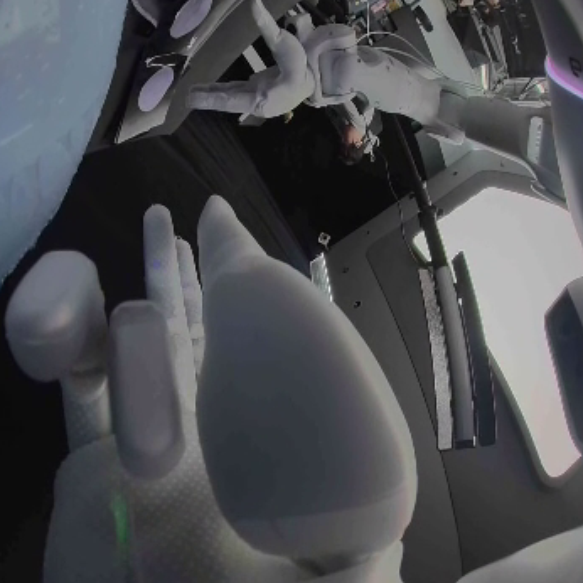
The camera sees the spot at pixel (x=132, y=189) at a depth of 73 cm.
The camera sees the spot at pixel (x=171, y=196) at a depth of 95 cm.
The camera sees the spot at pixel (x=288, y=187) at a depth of 285 cm.
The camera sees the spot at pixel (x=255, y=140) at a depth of 258 cm.
